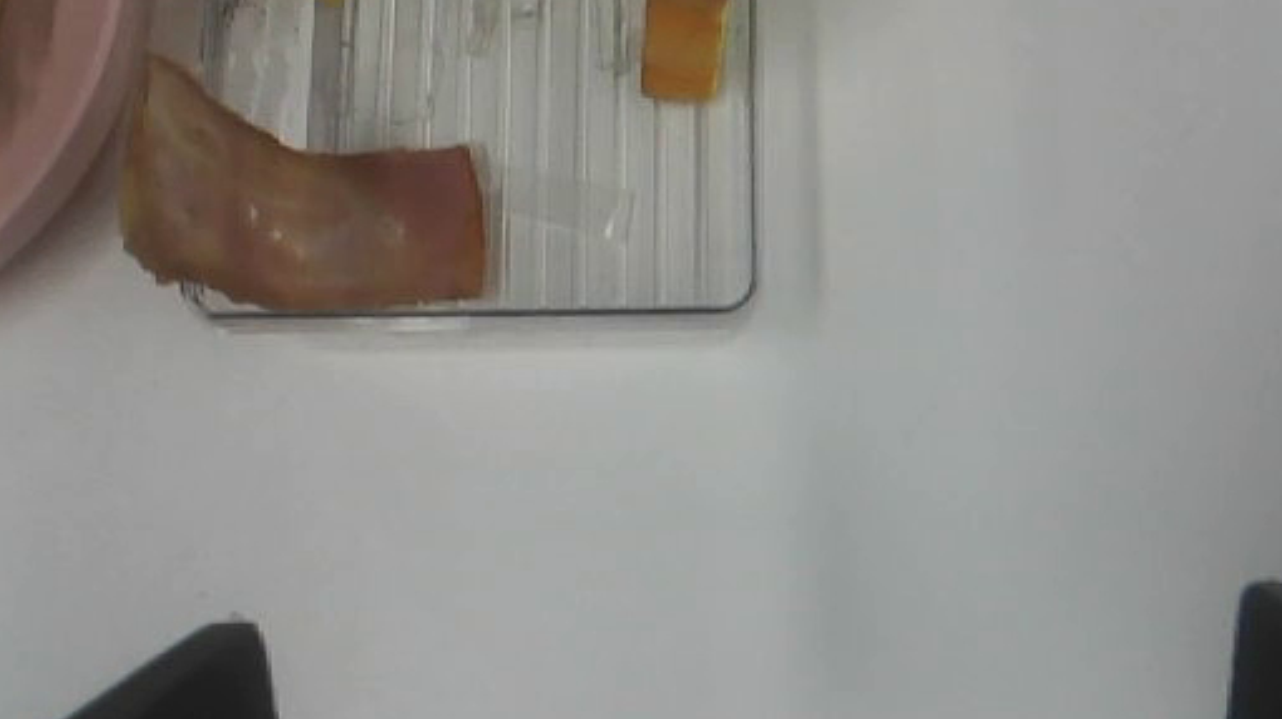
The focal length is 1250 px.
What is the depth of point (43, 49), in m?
0.352
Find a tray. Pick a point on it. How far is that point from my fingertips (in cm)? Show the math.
Where the fingertips would meet: pixel (738, 691), depth ≈ 12.0 cm
Tray: pixel (481, 31), depth ≈ 35.6 cm
Forward = object depth - fingertip depth = 35.6 - 12.0 = 23.6 cm
Right of the fingertips ≈ -7.2 cm
Down from the fingertips ≈ -12.5 cm
Straight-line distance = √(forward² + right² + down²) = √(23.6² + (-7.2)² + (-12.5)²) = 27.7 cm
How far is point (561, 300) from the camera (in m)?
0.340
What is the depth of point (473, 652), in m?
0.323
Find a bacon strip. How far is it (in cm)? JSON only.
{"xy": [292, 232], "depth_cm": 32.7}
